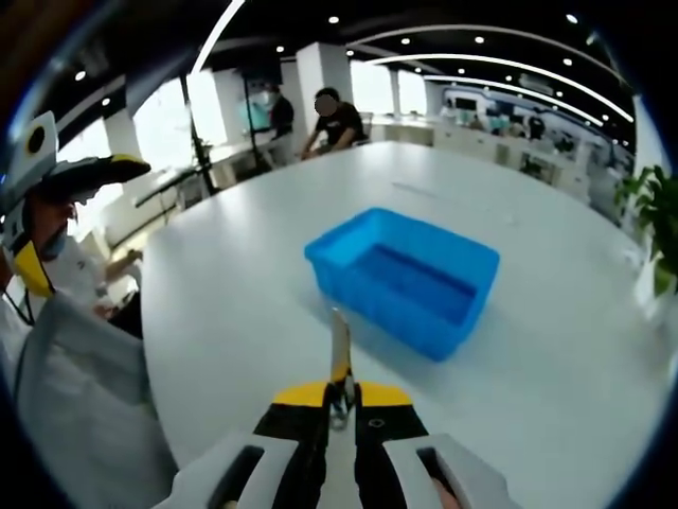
Tell me the distance between the blue container at (418, 319) and the surface at (333, 275). Don't use digits. -> Nine centimetres.
how far away is the blue container at (418, 319) from the camera in this shot
Don't use digits. -> Sixteen centimetres.
Depth-wise, the surface at (177, 299) or the surface at (263, 330): which comes first? -> The surface at (263, 330).
i need the depth for the surface at (291, 276)
Don't use digits. -> Twenty-seven centimetres.
How far does the camera sit from the surface at (320, 181)? Don't use digits. -> Fifty-five centimetres.
What is the Euclidean distance between the surface at (177, 299) and the surface at (263, 330)? Don't use digits. -> Sixteen centimetres.
For the surface at (475, 102) and the surface at (333, 275), whose distance to the camera is larger? -> The surface at (475, 102).
